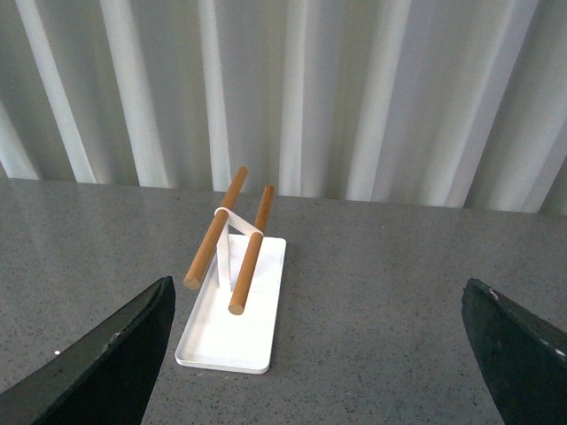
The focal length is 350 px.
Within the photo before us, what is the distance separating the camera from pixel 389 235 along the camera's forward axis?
62.8cm

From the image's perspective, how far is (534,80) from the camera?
59.7 centimetres

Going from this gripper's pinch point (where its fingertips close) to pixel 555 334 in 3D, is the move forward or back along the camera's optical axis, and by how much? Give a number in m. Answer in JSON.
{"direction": "back", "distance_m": 0.026}

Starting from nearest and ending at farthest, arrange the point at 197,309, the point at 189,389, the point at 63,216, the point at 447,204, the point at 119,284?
the point at 189,389, the point at 197,309, the point at 119,284, the point at 63,216, the point at 447,204

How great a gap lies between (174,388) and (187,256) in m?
0.22

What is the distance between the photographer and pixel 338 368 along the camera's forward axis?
1.289 feet

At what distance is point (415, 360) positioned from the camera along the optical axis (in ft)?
1.33

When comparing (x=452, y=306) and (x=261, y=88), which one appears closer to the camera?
(x=452, y=306)

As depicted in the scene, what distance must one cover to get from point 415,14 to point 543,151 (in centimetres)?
34.1

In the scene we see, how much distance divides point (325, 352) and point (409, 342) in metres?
0.11

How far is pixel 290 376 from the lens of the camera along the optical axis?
38.2cm

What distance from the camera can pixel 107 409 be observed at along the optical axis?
6.9 cm

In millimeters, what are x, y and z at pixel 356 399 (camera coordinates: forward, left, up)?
(363, -76, -188)

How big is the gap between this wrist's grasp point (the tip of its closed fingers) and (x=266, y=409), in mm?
302

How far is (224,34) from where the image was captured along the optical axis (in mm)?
558

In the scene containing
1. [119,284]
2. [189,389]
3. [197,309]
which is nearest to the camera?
[189,389]

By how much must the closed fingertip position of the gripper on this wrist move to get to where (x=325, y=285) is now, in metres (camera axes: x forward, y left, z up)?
(0.406, -0.052, -0.076)

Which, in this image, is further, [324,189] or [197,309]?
[324,189]

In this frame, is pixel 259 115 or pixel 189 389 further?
pixel 259 115

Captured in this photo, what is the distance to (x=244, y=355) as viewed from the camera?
40.0cm

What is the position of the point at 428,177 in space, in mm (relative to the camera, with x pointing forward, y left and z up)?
(711, -293, 81)

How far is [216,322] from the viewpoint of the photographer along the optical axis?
43.9 centimetres

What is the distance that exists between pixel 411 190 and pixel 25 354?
0.69 m

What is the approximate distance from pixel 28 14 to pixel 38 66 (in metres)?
0.08

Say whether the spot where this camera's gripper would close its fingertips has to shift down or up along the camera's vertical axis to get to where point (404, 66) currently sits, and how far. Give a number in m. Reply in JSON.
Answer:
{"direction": "up", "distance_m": 0.267}

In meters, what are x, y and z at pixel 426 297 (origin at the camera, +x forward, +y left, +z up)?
(0.497, -0.203, -0.113)

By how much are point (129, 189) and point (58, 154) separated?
188 millimetres
